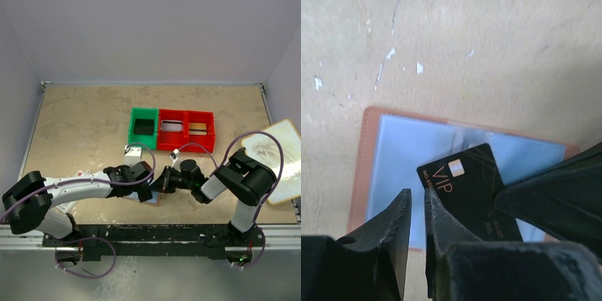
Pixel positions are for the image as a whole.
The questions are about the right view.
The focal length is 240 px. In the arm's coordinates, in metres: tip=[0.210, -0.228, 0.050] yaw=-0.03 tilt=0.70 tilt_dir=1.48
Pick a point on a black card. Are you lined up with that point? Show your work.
Black card: pixel (466, 185)
Where the gripper would land, going straight down: (417, 180)
Error right in the image ≈ 0.034 m
Error up in the image ≈ -0.002 m
Image right, in the arm's axes = (cos(yaw), sin(yaw)) = (cos(-0.03), sin(-0.03)) = (1.000, -0.030)
Image up, in the arm's axes = (-sin(yaw), cos(yaw)) = (0.030, 1.000)
Move = error right × image right + error up × image up = 0.034 × (1.000, -0.030) + (-0.002) × (0.030, 1.000) = (0.034, -0.003) m
New position = tip + move = (0.210, -0.228) + (0.034, -0.003) = (0.244, -0.231) m
Distance to move = √(0.034² + (-0.003)²) = 0.034 m
Lined up (within 0.02 m)? 0.034 ≥ 0.02, so no
